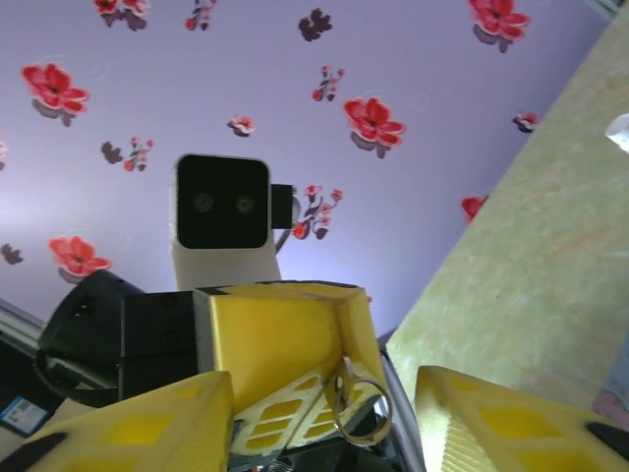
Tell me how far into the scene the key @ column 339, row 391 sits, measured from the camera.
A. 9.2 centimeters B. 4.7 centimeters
A
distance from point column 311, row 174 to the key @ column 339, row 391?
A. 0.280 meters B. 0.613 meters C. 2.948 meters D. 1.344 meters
B
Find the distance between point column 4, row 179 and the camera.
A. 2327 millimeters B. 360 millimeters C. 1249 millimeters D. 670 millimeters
D
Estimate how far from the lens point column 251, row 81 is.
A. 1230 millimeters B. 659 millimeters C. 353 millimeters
B
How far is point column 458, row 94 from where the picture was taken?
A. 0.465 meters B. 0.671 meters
B
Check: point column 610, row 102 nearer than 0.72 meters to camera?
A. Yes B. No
A
